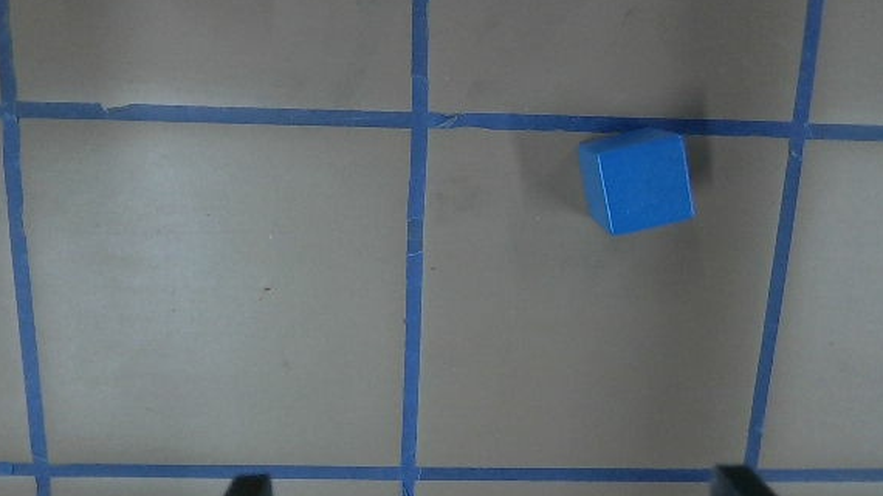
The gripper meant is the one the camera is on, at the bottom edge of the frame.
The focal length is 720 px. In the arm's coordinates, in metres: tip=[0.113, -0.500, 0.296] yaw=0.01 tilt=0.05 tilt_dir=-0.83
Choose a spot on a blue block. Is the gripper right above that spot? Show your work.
Blue block: at (635, 172)
Where the gripper would land: (436, 246)
Offset right in the picture ≈ 0.109 m
Offset up in the picture ≈ 0.049 m
Picture right, in the arm's axes = (cos(yaw), sin(yaw)) = (cos(0.01), sin(0.01)) = (1.000, 0.010)
Picture up, in the arm's axes = (-sin(yaw), cos(yaw)) = (-0.010, 1.000)
Move = offset right · picture right + offset up · picture up = 0.109 · (1.000, 0.010) + 0.049 · (-0.010, 1.000) = (0.109, 0.050) m
New position = tip + move = (0.113, -0.500) + (0.109, 0.050) = (0.222, -0.450) m
Length of the move = √(0.109² + 0.050²) = 0.120 m
Lined up (within 0.02 m)? 0.120 ≥ 0.02, so no
